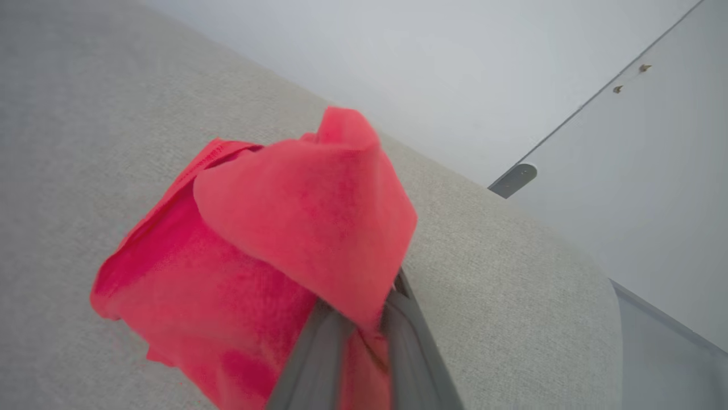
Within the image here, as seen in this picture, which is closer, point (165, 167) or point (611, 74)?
point (165, 167)

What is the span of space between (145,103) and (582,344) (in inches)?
19.94

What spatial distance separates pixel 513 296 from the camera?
0.279 m

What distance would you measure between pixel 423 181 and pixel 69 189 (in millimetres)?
331

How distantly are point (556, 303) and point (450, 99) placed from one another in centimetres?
32.9

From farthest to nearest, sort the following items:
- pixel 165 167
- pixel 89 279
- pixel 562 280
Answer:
1. pixel 562 280
2. pixel 165 167
3. pixel 89 279

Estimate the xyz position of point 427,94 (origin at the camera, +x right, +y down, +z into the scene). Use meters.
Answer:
(0.104, -0.213, 0.452)

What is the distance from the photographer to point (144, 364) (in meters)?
0.186

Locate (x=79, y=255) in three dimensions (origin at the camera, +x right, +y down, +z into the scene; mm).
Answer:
(-216, 22, 205)

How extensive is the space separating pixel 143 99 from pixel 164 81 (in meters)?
0.036

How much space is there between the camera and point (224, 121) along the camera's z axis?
0.962 ft

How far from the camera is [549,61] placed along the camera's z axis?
349mm

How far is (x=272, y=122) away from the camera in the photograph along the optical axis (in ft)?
1.016

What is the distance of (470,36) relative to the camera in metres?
0.365

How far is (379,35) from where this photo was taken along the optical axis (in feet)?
1.345

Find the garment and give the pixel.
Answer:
[296,227]

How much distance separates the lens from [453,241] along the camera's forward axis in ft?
0.958

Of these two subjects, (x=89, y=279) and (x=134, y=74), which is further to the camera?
(x=134, y=74)
